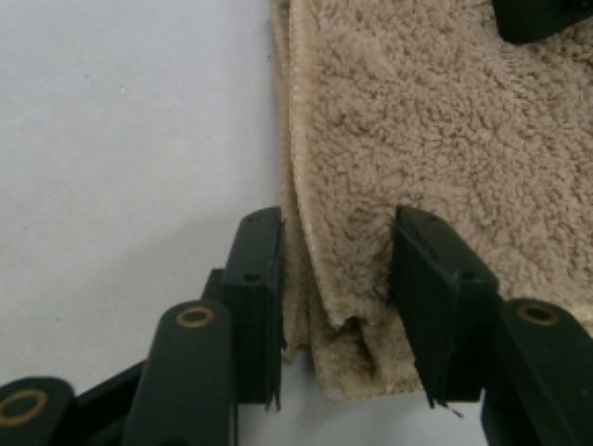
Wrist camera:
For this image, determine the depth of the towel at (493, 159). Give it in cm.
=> That's 11.2 cm.
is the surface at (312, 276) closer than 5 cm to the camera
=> no
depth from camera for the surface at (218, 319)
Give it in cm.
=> It's 6.3 cm away.
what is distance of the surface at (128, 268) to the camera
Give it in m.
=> Around 0.105 m.
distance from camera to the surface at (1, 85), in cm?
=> Roughly 11.2 cm.
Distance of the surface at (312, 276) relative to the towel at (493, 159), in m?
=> Around 0.058 m.
